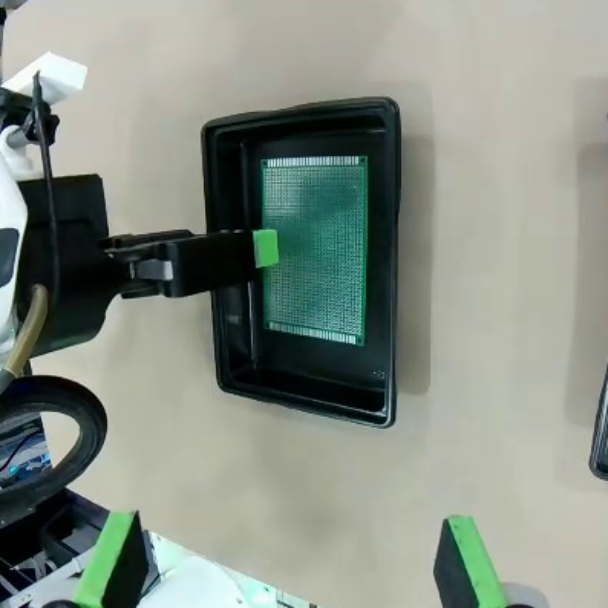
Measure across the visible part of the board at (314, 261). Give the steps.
Physical size ≈ 12.0 cm
Edges: (314, 156), (314, 337)
Apparent size = 337 - 156 = 181 px
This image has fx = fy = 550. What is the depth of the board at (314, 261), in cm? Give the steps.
Depth = focal length * physical size / apparent size = 550 * 12.0 / 181 = 36.5 cm
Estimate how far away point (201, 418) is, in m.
0.464
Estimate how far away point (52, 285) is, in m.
0.231
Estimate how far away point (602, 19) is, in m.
0.205
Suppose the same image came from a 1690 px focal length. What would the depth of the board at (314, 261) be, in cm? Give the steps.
Depth = focal length * physical size / apparent size = 1690 * 12.0 / 181 = 112.0 cm
